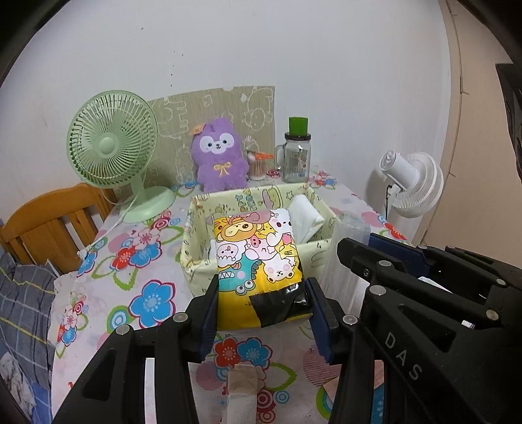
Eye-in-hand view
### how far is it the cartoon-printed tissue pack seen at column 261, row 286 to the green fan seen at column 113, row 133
15.3 inches

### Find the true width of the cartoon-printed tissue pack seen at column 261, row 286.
1.8 inches

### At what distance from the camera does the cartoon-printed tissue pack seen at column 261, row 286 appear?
3.9 inches

